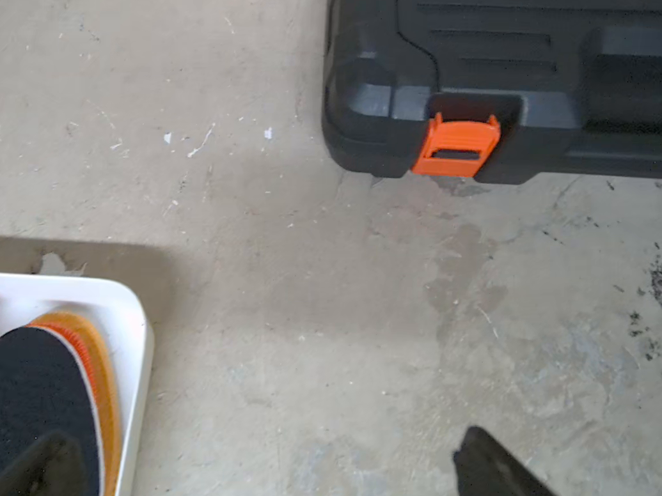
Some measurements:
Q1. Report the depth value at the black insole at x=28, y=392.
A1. Around 20.5 cm.

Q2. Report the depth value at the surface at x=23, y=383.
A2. Around 20.5 cm.

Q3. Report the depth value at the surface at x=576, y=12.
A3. Around 24.5 cm.

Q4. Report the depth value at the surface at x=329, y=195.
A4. Around 28.6 cm.

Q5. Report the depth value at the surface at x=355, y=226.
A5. Around 28.2 cm.

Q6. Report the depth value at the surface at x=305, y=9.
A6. Around 33.1 cm.

